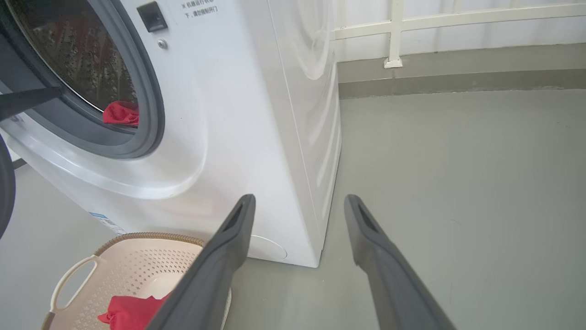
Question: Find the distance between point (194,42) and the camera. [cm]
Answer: 16.9 centimeters.

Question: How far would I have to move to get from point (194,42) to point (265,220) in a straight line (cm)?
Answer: 23.8 centimeters.

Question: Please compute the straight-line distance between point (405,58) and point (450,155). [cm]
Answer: 49.2 centimeters.

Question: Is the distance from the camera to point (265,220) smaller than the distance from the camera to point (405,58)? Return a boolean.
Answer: True

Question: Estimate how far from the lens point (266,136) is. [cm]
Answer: 21.5 centimeters.

